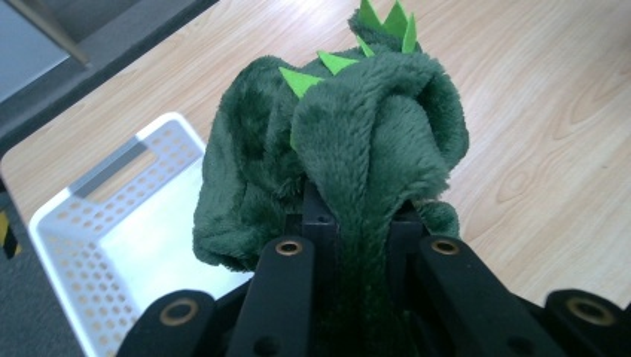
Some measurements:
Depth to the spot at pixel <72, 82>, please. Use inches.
47.8 inches
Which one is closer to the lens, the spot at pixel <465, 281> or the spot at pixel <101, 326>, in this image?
The spot at pixel <465, 281>
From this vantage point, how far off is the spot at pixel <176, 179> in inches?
14.8 inches
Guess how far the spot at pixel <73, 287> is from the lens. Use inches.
11.0 inches
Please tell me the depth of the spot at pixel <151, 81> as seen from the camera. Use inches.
17.2 inches
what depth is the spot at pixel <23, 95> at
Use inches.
47.1 inches
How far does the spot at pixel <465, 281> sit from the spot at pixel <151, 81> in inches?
18.8 inches
